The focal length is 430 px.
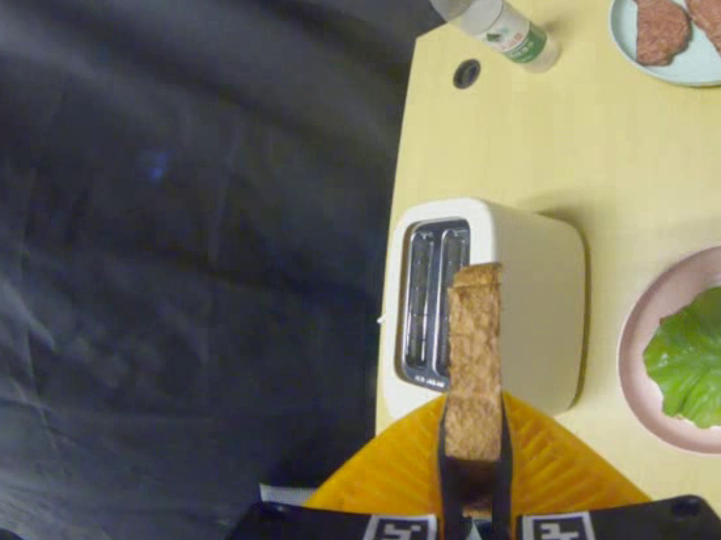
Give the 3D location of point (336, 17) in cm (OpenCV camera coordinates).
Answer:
(-8.4, -55.9, 71.5)

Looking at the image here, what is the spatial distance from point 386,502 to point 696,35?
0.51m

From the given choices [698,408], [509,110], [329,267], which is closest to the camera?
[698,408]

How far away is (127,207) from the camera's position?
2.220 ft

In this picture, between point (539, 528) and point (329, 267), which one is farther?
point (329, 267)

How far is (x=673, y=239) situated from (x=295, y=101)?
696 mm

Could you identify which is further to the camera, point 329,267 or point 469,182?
point 329,267

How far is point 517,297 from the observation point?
0.31m

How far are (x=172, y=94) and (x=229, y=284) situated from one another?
1.349ft

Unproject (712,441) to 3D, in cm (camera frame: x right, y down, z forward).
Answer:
(28.8, 18.7, 25.3)

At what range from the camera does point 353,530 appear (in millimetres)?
72

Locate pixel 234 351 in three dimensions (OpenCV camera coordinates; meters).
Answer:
(-0.264, 0.188, 0.844)

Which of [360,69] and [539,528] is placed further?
[360,69]

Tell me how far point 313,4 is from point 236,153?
359 millimetres

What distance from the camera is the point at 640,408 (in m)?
0.31

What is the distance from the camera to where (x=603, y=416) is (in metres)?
0.36

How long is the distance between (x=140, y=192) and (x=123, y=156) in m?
0.08

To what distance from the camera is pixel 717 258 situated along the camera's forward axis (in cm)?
26.4

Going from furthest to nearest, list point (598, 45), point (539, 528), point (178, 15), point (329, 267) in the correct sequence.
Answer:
1. point (329, 267)
2. point (178, 15)
3. point (598, 45)
4. point (539, 528)

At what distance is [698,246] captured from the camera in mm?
295

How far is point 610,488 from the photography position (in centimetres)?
7.7

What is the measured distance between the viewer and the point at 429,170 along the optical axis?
2.021ft

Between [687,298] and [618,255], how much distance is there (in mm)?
91
